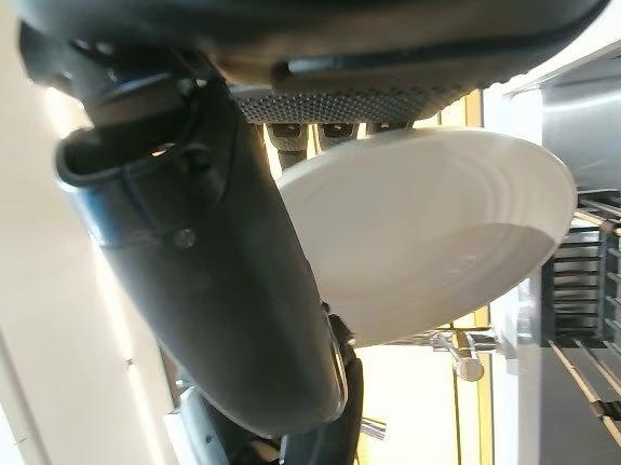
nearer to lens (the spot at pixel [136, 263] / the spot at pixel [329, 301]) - The spot at pixel [136, 263].
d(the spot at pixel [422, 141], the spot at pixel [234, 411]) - 10.3 cm.
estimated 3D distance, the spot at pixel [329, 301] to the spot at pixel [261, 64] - 17.6 cm.
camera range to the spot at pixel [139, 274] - 5.9 cm.
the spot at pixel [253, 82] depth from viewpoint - 6.2 cm.
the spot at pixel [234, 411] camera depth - 7.8 cm.
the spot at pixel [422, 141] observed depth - 11.7 cm.
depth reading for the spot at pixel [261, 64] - 5.6 cm.
